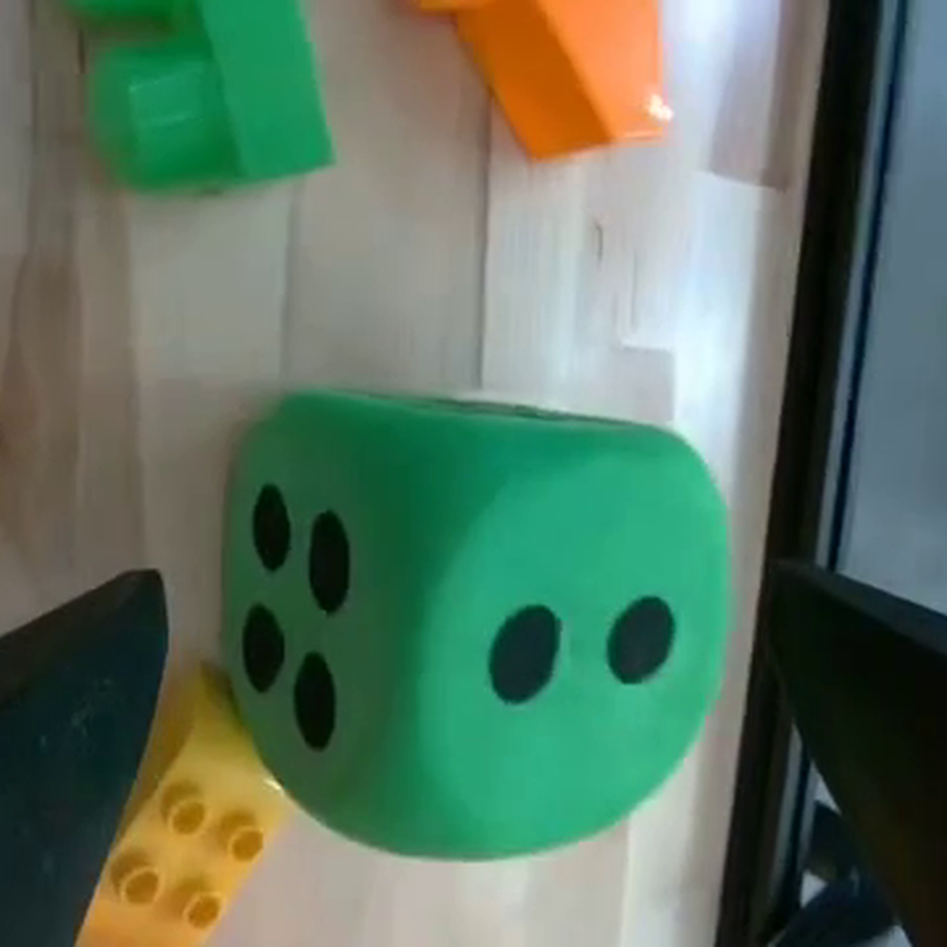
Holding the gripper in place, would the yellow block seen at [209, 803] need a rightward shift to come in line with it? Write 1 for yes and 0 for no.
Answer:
1
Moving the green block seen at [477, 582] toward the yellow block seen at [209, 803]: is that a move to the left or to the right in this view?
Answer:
left
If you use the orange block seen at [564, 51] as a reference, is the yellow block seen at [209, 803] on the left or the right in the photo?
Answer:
left
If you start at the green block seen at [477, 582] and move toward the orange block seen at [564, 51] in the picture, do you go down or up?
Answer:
up
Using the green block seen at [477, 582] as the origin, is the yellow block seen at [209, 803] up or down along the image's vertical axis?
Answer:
down
